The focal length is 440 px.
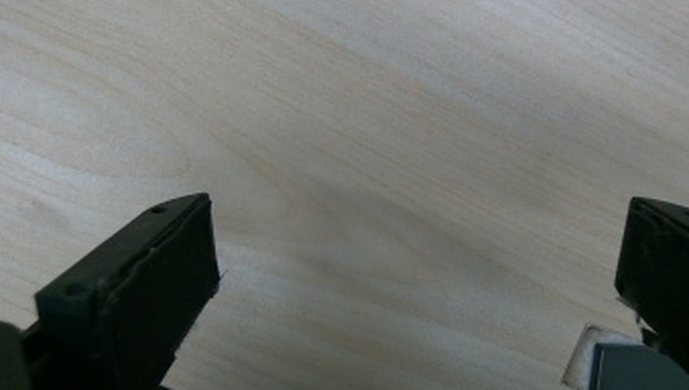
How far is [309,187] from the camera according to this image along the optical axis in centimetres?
12.7

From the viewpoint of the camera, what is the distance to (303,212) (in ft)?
0.420

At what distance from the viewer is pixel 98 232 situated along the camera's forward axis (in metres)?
0.130

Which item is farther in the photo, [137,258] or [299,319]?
[299,319]

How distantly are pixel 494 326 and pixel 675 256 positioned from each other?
66mm

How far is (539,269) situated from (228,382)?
9.9cm

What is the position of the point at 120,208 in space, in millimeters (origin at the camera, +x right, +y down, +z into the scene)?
(-63, 4, 129)

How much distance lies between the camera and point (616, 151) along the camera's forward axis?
122 mm

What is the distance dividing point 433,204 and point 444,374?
5.3cm

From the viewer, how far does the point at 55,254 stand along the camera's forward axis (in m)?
0.132

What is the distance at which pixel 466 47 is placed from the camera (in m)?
0.120

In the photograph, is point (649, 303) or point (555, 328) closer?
point (649, 303)

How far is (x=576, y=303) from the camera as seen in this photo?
0.425 ft

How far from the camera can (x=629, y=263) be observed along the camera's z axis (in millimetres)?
86

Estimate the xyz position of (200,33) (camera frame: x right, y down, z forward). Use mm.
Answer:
(-39, -44, 121)

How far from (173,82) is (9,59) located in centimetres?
4.3

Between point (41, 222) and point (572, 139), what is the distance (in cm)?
15.3

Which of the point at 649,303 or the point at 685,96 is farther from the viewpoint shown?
the point at 685,96

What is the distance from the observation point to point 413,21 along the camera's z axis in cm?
11.9

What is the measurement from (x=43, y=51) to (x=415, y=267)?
11.8 centimetres

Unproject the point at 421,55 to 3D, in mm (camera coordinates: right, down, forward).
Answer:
(22, -39, 120)
